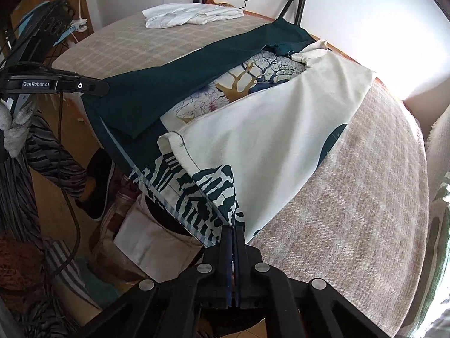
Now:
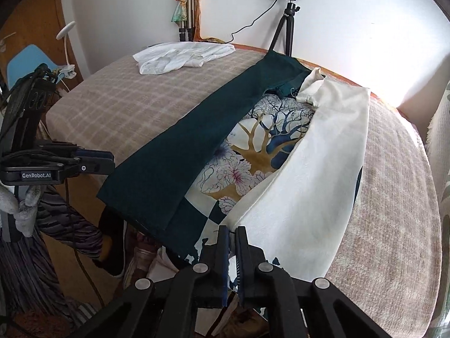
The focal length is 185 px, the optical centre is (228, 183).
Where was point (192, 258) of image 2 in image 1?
[143, 176]
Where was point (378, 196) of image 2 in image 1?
[359, 163]
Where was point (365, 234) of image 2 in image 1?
[335, 194]
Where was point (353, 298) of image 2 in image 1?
[310, 261]
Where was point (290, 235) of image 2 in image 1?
[245, 169]
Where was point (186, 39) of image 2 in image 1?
[199, 1]
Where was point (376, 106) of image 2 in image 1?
[378, 89]
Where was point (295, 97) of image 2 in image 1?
[291, 57]
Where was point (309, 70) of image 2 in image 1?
[314, 41]
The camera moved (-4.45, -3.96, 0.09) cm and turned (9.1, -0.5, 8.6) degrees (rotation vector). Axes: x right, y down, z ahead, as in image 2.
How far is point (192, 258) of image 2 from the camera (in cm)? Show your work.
Same point in image 1: (143, 176)
Lens distortion: too large to triangulate
Depth by eye ≈ 16.5 cm
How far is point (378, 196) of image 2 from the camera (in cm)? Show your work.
Same point in image 1: (359, 163)
Lens distortion: too large to triangulate
Depth by eye ≈ 19.7 cm
